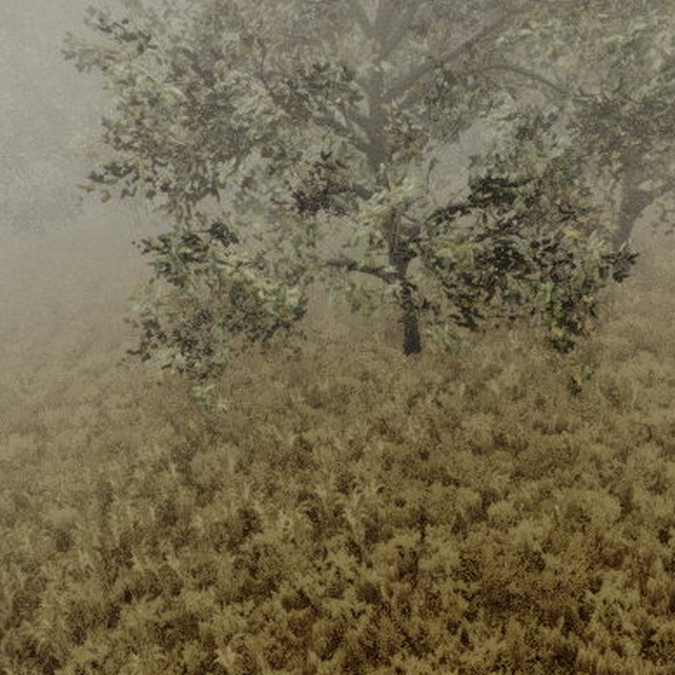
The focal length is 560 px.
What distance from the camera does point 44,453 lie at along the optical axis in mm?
11691

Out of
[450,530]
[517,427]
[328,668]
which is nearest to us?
[328,668]

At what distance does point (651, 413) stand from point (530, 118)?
5.22 metres

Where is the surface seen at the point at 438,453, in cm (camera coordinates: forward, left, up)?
(857, -159, -179)

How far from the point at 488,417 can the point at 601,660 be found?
4.44 metres

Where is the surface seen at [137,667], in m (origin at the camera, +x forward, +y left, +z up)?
(5.93, 2.00, -3.33)

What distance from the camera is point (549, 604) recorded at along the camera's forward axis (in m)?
6.10

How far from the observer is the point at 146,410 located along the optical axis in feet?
40.0

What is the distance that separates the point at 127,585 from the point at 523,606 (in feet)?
16.9

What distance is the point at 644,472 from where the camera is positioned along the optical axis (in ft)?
24.5

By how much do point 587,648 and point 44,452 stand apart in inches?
409

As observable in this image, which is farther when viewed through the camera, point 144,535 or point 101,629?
point 144,535

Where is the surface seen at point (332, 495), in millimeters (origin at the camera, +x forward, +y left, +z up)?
(7729, 41, -2152)

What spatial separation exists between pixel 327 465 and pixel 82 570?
139 inches

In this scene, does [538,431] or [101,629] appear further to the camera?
[538,431]

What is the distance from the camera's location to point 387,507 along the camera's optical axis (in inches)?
304

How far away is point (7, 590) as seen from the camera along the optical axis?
7.33 meters

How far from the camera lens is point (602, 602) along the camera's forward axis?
5.73 metres

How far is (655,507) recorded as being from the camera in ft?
22.5

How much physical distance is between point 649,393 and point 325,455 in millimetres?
5399

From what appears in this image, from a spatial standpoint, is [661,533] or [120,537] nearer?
[661,533]

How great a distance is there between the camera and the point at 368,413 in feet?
31.9

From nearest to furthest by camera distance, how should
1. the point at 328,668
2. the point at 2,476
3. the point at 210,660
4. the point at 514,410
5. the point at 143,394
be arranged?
the point at 328,668
the point at 210,660
the point at 514,410
the point at 2,476
the point at 143,394
